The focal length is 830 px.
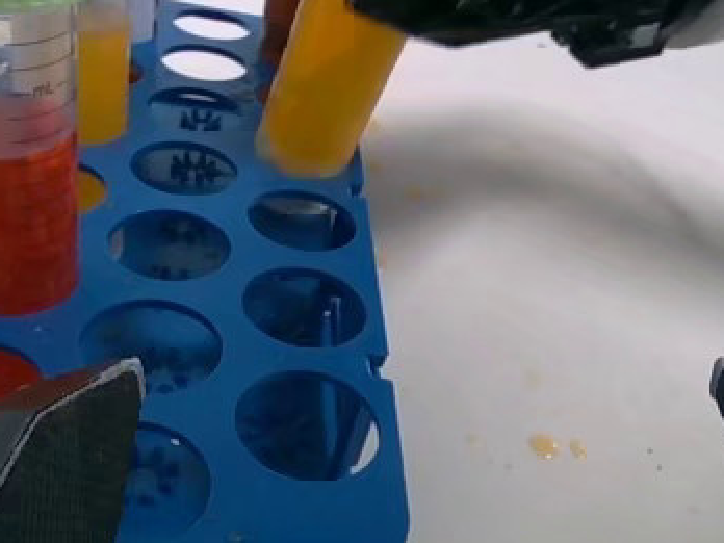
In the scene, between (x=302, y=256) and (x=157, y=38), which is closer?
(x=302, y=256)

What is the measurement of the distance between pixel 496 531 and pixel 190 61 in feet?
0.618

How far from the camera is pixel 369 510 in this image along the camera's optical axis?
0.140 meters

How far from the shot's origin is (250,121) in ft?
0.810

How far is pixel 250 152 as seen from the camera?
9.10 inches

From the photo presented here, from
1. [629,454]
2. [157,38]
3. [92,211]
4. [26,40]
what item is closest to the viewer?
[26,40]

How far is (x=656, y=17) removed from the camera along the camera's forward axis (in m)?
0.224

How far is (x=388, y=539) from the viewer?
0.445ft

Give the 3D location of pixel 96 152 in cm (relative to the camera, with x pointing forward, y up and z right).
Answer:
(21.6, 3.1, -7.0)

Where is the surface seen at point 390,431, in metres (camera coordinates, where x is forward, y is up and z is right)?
(0.156, -0.031, 0.005)

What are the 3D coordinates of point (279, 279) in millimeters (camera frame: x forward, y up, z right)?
(194, -2, -19)

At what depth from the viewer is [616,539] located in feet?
0.667

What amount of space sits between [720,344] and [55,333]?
8.71 inches

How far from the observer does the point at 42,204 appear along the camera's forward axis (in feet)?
0.499

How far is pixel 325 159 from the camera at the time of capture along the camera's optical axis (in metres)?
0.227

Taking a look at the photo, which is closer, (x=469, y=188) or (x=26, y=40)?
(x=26, y=40)

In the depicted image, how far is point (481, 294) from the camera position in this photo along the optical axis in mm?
277

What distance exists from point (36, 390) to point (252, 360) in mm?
83

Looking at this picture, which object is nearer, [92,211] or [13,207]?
[13,207]

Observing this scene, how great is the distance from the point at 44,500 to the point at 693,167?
1.253 ft

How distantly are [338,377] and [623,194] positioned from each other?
0.766ft

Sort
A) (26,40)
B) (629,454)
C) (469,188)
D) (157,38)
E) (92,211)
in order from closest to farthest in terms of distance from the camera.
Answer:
(26,40)
(92,211)
(629,454)
(157,38)
(469,188)

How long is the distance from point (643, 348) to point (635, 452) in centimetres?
5.1
